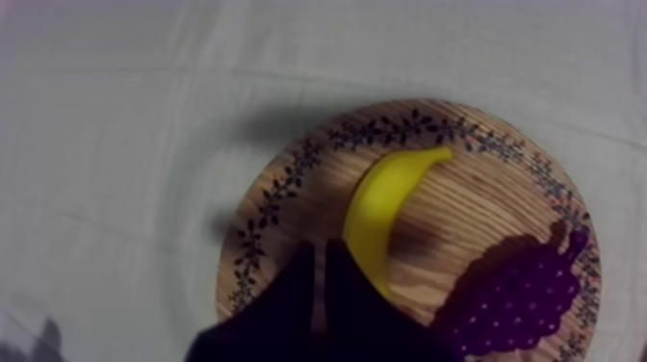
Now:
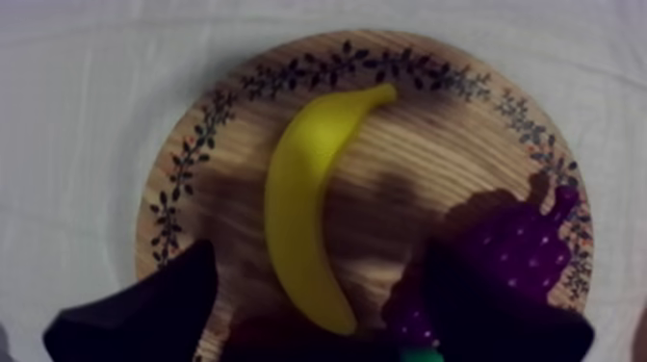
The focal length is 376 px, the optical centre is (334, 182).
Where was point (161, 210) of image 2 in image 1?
[247, 235]
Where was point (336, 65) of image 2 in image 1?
[405, 128]
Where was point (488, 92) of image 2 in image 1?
[522, 155]
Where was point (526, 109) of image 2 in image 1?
[550, 169]
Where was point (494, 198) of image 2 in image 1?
[521, 241]
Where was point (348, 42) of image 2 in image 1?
[416, 110]
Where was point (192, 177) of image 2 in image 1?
[278, 210]
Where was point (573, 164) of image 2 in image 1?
[586, 215]
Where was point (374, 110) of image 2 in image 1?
[433, 166]
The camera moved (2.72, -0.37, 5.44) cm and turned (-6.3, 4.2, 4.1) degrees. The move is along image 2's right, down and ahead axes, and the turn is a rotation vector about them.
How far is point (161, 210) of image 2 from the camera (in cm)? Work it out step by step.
In image 1: (247, 235)
Lens distortion: too large to triangulate
Estimated depth: about 22.5 cm
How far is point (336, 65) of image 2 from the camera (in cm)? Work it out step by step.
In image 1: (405, 128)
Lens distortion: small
Without the rotation = (405, 128) rotated by (6.3, -4.2, -4.1) degrees = (373, 82)
Disparity in x = 373 - 336 = 37 px
Pixels from centre = 373 - 334 = 39 px
Depth = (focal length * move right - pixels from centre * move ahead) / disparity = (376 * 2.72 - 39 * 5.44) / 37 = (1022.72 - 212.16) / 37 = 810.56 / 37 = 21.9 cm
